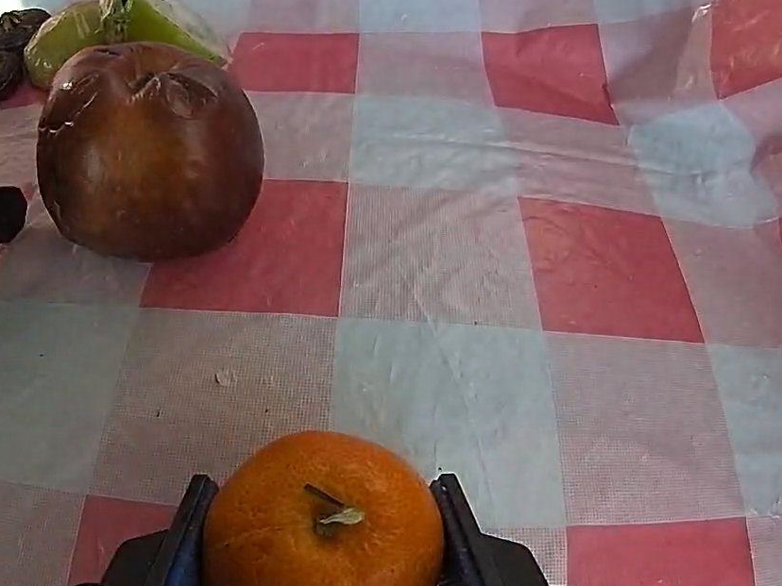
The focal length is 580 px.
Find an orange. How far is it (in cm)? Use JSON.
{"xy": [321, 539], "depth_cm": 8.7}
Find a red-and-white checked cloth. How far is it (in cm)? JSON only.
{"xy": [668, 207], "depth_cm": 18.3}
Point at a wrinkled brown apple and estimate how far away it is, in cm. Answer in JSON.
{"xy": [148, 139], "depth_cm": 12.6}
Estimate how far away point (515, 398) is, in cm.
14.2
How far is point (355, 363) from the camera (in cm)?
14.8
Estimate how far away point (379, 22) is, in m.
0.243
